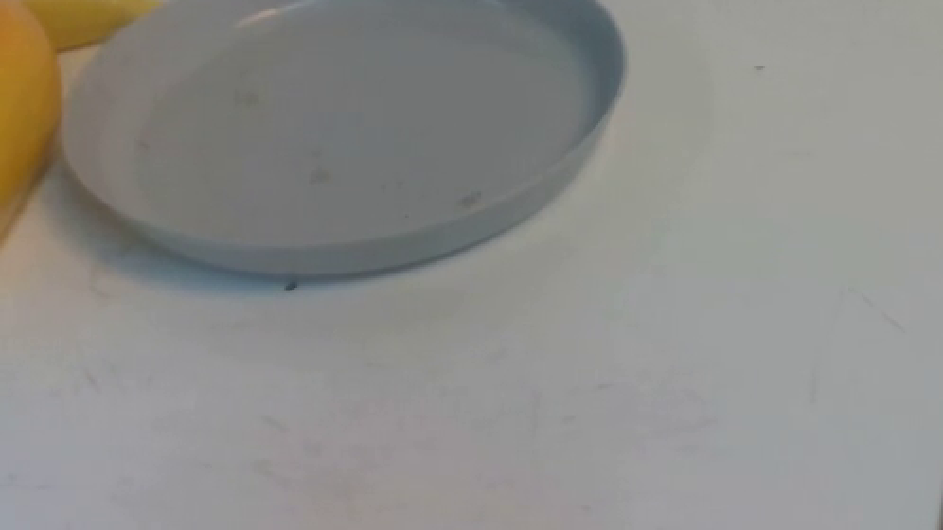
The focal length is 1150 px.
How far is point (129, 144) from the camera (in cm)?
39.9
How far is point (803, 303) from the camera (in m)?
0.342
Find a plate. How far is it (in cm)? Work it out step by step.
Location: (347, 110)
Edge pixels: (64, 151), (621, 72)
Apparent size = √((621 − 64)² + (151 − 72)²) = 563 px
Real size ≈ 19.0 cm
Depth = focal length × real size ÷ apparent size = 1150 × 19.0 ÷ 563 = 38.8 cm
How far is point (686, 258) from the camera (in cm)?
35.8
